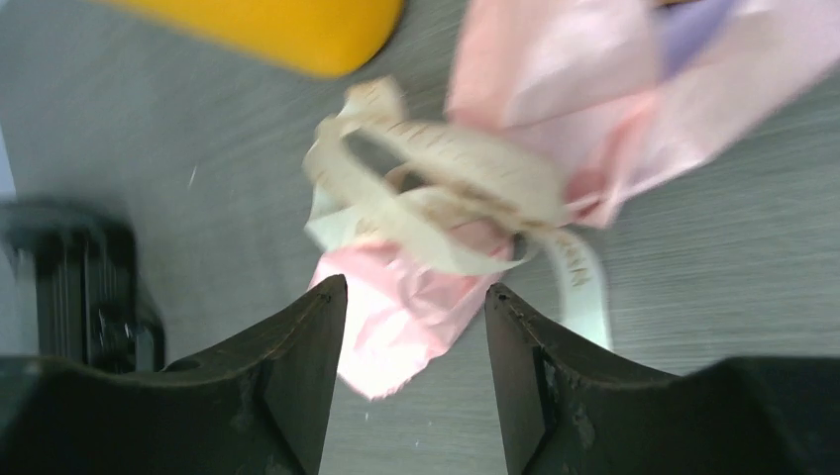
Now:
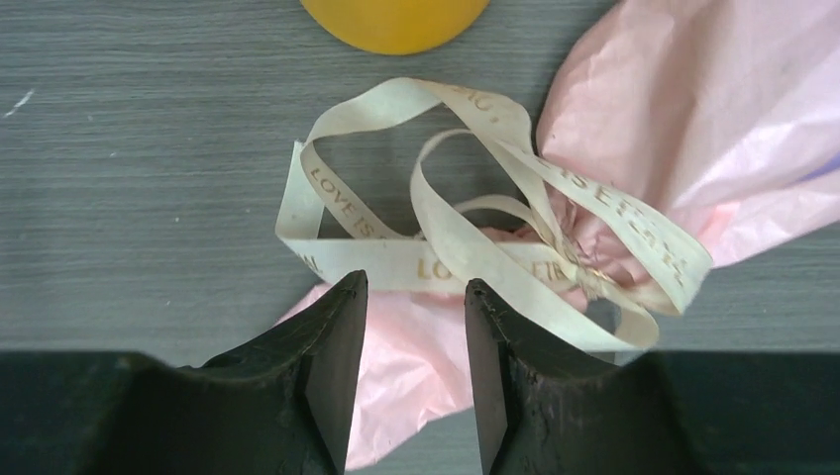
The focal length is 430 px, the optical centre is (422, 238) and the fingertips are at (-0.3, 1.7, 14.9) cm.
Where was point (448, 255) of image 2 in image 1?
[371, 214]
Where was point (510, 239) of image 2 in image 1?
[406, 192]
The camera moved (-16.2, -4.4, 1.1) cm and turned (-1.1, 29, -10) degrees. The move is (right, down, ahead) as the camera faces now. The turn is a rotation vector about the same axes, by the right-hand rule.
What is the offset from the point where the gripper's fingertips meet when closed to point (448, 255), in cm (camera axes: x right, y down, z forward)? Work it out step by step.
Same point in image 1: (371, 214)
Lens distortion: small
With the camera's turn undone = (371, 214) rotated by (1.1, -29, 10) degrees = (121, 167)
Shift in x = 121 − 448 = -327 px
Pixels from centre = 121 − 422 = -301 px
Depth = (focal length × move right − pixels from centre × move ahead) ÷ shift = (430 × (-16.2) − (-301) × 1.1) ÷ (-327) = (-6966 − (-331.1)) ÷ (-327) = -6634.9 ÷ (-327) = 20.3 cm
Right of the camera = (x − centre x) × depth ÷ focal length = (448 − 422) × 20.3 ÷ 430 = 1.2 cm
Down from the camera = (y − centre y) × depth ÷ focal length = (255 − 238) × 20.3 ÷ 430 = 0.8 cm
From the fingertips = (right, down, depth) − fingertips = (1.2, 0.8, 20.3) − (-0.3, 1.7, 14.9) = (1.5, -0.9, 5.4) cm
Would closing now pinch that exact spot? no
